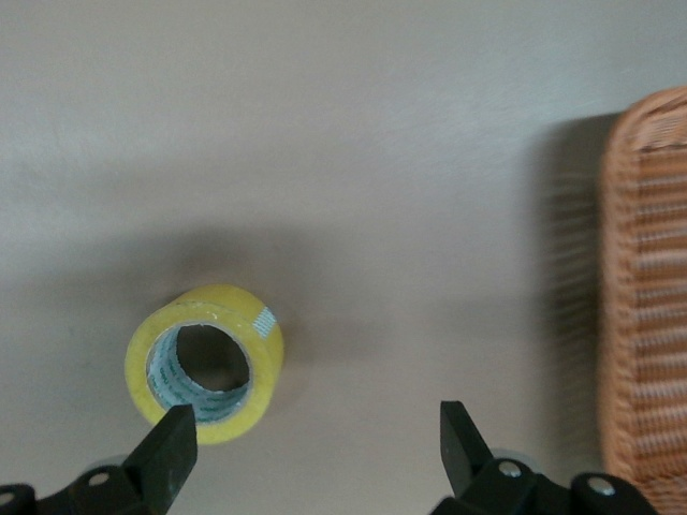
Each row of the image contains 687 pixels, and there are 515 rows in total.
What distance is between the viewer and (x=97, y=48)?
0.919 ft

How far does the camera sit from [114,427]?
32.8 centimetres

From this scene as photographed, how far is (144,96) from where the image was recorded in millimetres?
286

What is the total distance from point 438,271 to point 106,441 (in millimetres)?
296

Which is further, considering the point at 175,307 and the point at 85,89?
the point at 85,89

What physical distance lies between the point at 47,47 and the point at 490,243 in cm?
33.4

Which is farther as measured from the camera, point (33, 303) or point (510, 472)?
point (33, 303)

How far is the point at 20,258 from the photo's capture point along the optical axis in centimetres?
30.2

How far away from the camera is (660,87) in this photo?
0.919 feet

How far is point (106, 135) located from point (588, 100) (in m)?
0.336

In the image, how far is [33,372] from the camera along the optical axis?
31.6cm

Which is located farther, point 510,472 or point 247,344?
point 247,344

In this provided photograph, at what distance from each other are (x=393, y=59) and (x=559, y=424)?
30.1 centimetres

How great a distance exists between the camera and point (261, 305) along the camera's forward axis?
0.952 feet

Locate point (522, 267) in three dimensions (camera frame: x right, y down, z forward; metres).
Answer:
(0.129, 0.006, 0.303)

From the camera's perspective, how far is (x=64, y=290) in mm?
307

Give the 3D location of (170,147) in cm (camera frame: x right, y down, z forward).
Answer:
(-12.5, -7.9, 29.2)

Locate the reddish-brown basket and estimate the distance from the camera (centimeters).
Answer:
(651, 311), 30.3 centimeters
